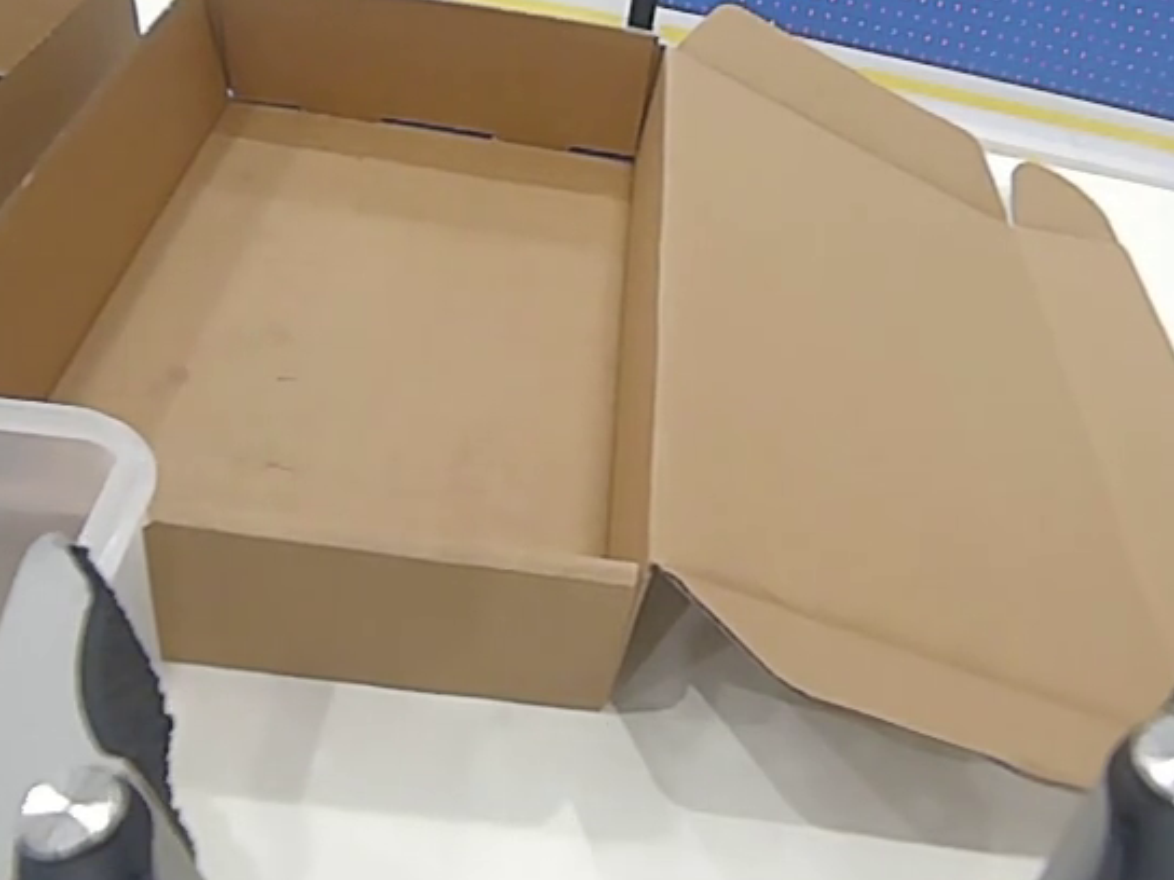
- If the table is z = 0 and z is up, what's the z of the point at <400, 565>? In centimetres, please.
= 6.2
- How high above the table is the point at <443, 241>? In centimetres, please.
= 0.0
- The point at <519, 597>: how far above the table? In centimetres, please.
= 5.5
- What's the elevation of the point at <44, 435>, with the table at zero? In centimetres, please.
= 9.7
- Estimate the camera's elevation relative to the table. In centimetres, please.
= 27.9
